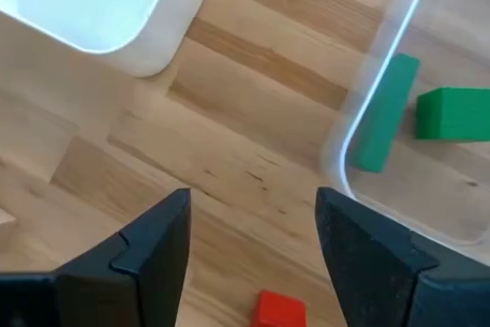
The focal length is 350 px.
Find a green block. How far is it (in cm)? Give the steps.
Pixel: (379, 129)
Edge pixels: (363, 169), (406, 55)
Apparent size = sqrt((406 - 363)^2 + (169 - 55)^2) = 122 px
Actual size: about 7.4 cm
Depth = focal length * actual size / apparent size = 350 * 7.4 / 122 = 21.2 cm
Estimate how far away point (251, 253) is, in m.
0.236
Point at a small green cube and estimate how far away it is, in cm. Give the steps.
Pixel: (455, 110)
Edge pixels: (455, 87), (455, 140)
Apparent size = 140 - 87 = 53 px
Actual size: about 3.1 cm
Depth = focal length * actual size / apparent size = 350 * 3.1 / 53 = 20.5 cm
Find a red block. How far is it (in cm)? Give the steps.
Pixel: (280, 309)
Edge pixels: (254, 312), (305, 312)
Apparent size = 305 - 254 = 51 px
Actual size: about 3.3 cm
Depth = focal length * actual size / apparent size = 350 * 3.3 / 51 = 22.6 cm
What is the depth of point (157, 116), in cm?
24.5
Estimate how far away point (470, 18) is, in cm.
23.7
